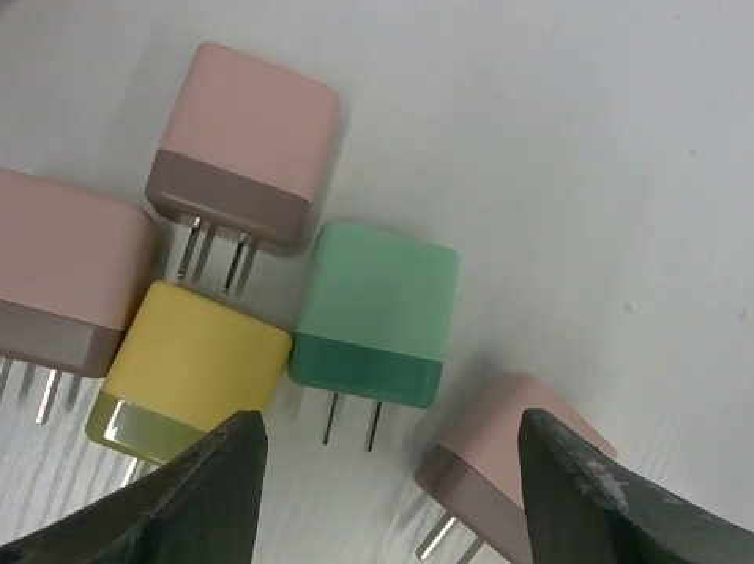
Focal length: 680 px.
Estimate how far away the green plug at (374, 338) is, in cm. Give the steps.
True span ≈ 4.1 cm
Edges: (297, 321), (444, 355)
Apparent span = √((444 − 297)² + (355 − 321)²) = 151 px
Distance = focal length × true span / apparent span = 680 × 4.1 / 151 = 18.5 cm
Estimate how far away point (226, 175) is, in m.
0.176
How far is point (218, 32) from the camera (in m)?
0.200
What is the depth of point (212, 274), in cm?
19.8
